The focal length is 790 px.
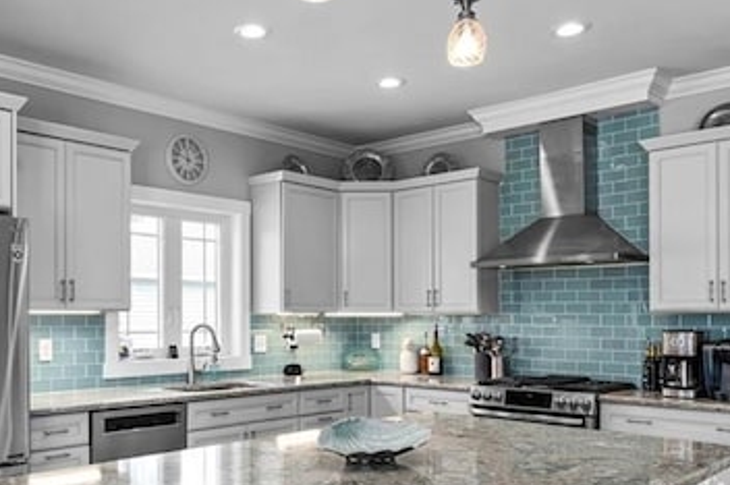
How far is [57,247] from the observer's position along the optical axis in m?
3.80

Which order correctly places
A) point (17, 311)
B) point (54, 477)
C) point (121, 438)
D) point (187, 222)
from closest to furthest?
point (54, 477), point (17, 311), point (121, 438), point (187, 222)

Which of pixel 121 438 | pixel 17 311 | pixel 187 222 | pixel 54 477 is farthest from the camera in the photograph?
pixel 187 222

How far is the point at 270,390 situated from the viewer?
4601 mm

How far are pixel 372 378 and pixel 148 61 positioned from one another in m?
2.56

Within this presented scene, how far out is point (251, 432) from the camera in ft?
14.6

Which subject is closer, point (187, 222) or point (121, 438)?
point (121, 438)

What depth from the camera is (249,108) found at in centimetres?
511

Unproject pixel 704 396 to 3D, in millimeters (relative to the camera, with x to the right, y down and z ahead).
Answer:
(1744, 818, 4354)

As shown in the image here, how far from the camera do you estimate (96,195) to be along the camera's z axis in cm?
402

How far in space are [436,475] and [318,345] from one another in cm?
375

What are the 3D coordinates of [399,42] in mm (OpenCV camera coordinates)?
(152, -979, 4045)

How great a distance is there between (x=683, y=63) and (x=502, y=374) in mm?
2162

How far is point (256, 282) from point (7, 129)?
233cm

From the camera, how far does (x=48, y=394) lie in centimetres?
394

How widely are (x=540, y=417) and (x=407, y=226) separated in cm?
175

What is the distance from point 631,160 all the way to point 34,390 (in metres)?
3.74

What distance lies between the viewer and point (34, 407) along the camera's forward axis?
11.3ft

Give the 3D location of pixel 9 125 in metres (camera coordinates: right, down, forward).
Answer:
(-1.55, -0.52, 3.31)

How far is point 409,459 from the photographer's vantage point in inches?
94.8

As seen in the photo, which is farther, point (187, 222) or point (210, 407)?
point (187, 222)

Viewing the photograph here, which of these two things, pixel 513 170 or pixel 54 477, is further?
pixel 513 170

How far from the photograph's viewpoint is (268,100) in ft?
16.2
